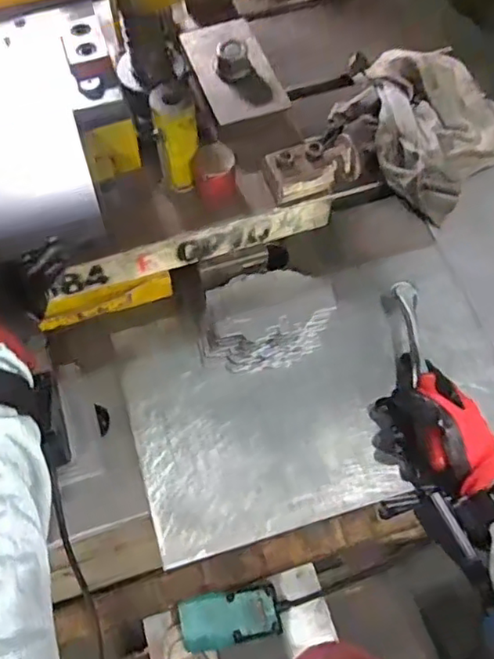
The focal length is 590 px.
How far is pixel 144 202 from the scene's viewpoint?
58.6 cm

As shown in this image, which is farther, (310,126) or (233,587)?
(233,587)

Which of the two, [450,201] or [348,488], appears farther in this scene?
[450,201]

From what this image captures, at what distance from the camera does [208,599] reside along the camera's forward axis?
47.62 inches

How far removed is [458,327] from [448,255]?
0.106 m

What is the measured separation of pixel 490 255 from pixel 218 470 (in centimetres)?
41.1

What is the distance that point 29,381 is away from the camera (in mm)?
401

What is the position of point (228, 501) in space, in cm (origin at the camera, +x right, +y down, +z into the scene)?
(-1.8, 17.3, 59.1)

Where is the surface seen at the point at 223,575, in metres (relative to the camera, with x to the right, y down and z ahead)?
(-0.050, 0.512, 1.225)

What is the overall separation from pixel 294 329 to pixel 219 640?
2.797 feet

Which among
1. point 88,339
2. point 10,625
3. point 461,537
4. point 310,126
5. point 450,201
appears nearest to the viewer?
point 10,625

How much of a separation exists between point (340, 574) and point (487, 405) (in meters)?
0.841

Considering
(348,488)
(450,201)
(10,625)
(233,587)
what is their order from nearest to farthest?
(10,625), (348,488), (450,201), (233,587)

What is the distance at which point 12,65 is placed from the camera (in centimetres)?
55.8

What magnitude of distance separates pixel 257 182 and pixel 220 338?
165 millimetres

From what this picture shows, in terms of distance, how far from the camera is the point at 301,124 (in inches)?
35.86

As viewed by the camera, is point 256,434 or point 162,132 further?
point 256,434

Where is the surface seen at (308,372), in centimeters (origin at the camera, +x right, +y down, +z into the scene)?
(6.8, 4.8, 65.5)

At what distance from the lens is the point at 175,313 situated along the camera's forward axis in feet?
2.254

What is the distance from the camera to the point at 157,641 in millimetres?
1248

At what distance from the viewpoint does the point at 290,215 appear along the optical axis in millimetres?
603

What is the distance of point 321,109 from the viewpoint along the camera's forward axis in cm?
89.3

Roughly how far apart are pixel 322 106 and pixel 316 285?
15.18 inches
